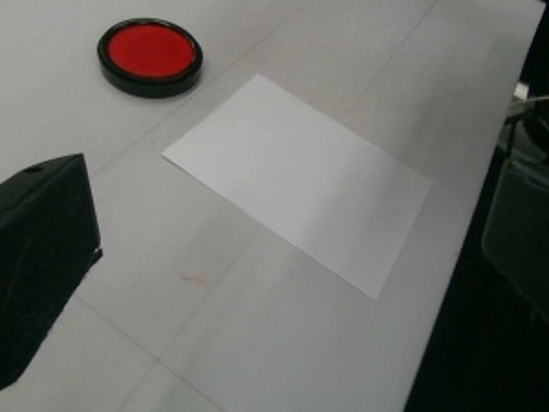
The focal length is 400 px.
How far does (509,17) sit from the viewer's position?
440mm

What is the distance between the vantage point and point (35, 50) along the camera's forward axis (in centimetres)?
26.0

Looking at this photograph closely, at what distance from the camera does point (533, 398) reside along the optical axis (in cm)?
21.2

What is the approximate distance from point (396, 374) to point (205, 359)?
0.311 feet

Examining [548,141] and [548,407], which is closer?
[548,407]

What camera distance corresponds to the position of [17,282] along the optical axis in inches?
2.50

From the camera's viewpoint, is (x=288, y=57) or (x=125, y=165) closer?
(x=125, y=165)

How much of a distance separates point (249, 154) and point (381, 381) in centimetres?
14.9

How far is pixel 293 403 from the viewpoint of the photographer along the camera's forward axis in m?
0.180

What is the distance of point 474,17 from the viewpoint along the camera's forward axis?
419mm

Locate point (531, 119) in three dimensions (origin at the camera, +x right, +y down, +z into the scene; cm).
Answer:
(51.3, -17.2, 80.3)

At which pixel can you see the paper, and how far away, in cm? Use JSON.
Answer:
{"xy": [306, 180], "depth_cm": 25.3}

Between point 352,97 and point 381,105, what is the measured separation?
24 millimetres

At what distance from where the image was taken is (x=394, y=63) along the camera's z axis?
1.125ft

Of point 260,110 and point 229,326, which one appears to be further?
point 260,110

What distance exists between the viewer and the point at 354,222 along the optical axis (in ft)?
0.800

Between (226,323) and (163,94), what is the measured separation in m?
0.154

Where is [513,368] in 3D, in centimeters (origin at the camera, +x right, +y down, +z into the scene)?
(13.0, 8.9, 21.9)
